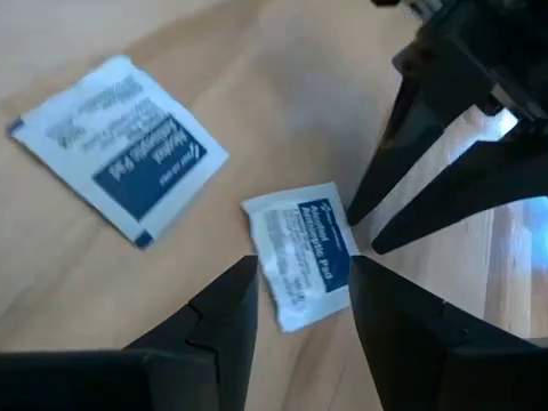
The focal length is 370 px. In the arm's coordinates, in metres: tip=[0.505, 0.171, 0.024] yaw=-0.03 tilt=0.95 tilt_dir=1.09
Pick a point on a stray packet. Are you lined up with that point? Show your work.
Stray packet: pixel (306, 247)
Spot straight below the gripper: (261, 289)
Error right in the picture ≈ 0.020 m
Error up in the picture ≈ 0.020 m
Picture right, in the arm's axes = (cos(yaw), sin(yaw)) = (cos(-0.03), sin(-0.03)) = (1.000, -0.030)
Picture up, in the arm's axes = (-sin(yaw), cos(yaw)) = (0.030, 1.000)
Move = error right × picture right + error up × picture up = 0.020 × (1.000, -0.030) + 0.020 × (0.030, 1.000) = (0.021, 0.019) m
Goal = tip + move = (0.505, 0.171) + (0.021, 0.019) = (0.526, 0.190) m
Distance to move = √(0.021² + 0.019²) = 0.028 m
Lined up (within 0.02 m)? 0.028 ≥ 0.02, so no
